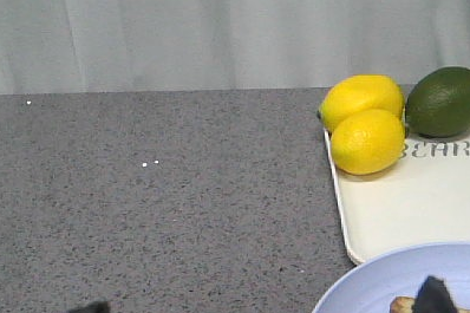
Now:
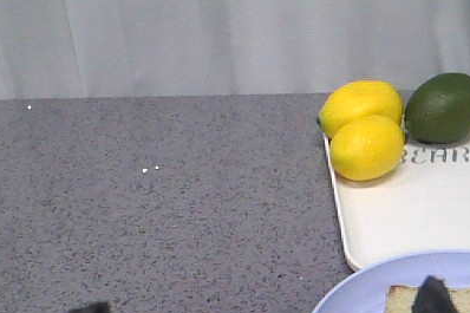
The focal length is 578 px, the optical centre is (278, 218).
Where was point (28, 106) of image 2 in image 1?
[28, 102]
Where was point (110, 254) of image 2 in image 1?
[110, 248]
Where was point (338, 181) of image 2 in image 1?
[338, 174]
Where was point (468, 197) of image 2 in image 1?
[469, 191]
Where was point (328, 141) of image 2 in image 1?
[329, 135]
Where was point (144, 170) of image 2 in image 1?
[144, 165]
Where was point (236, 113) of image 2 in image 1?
[236, 108]
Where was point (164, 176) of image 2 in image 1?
[164, 170]
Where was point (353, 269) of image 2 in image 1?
[354, 263]
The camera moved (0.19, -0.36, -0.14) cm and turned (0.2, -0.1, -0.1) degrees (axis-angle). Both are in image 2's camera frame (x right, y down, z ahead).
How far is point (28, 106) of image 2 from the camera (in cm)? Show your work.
In image 1: (28, 102)
Lens distortion: small
Without the rotation = (28, 102) rotated by (-0.2, 0.1, 0.1) degrees = (30, 104)
Shift in x = 30 − 28 = 2 px, too small to triangulate
Depth ≈ 69.9 cm
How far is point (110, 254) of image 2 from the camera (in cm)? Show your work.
In image 1: (110, 248)
Lens distortion: small
Without the rotation = (110, 248) rotated by (-0.2, 0.1, 0.1) degrees = (111, 250)
Shift in y = 250 − 254 = -4 px, too small to triangulate
Depth ≈ 46.1 cm
